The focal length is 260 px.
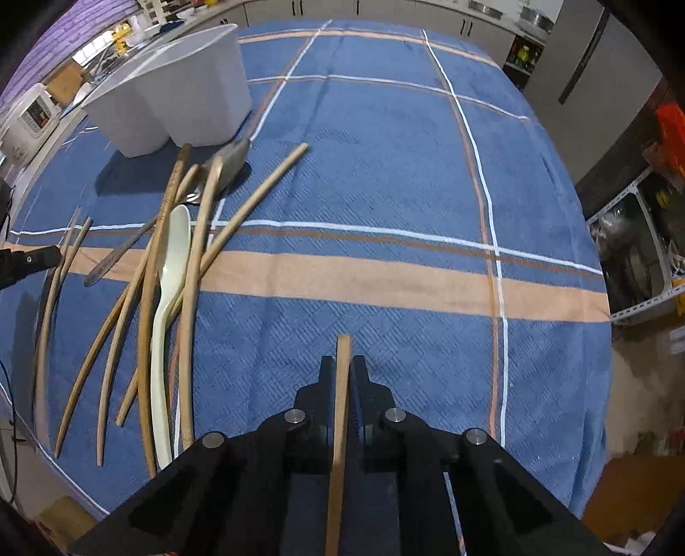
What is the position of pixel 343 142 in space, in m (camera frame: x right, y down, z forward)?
(0.004, -0.115, 0.173)

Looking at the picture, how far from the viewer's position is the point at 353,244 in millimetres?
148

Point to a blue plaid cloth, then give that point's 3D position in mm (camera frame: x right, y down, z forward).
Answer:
[385, 171], at (33, -85, 164)

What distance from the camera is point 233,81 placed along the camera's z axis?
0.138 m

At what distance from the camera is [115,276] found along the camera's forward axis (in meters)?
0.144

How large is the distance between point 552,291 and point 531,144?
171mm

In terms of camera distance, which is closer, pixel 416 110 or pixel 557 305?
pixel 557 305

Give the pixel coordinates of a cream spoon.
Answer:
[171, 274]

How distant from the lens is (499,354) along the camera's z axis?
0.128 meters

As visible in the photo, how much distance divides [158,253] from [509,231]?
0.235 meters

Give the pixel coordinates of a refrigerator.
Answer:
(591, 64)

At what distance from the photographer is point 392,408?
0.080m

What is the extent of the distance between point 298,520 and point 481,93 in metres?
0.431

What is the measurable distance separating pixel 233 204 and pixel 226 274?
51 millimetres

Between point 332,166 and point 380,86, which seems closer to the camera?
point 332,166

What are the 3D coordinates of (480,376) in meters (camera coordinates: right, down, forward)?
(0.078, 0.044, 0.125)

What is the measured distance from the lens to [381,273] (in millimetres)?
142

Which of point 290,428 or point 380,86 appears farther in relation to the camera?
point 380,86

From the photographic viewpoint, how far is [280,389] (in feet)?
0.409

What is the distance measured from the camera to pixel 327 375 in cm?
10.0
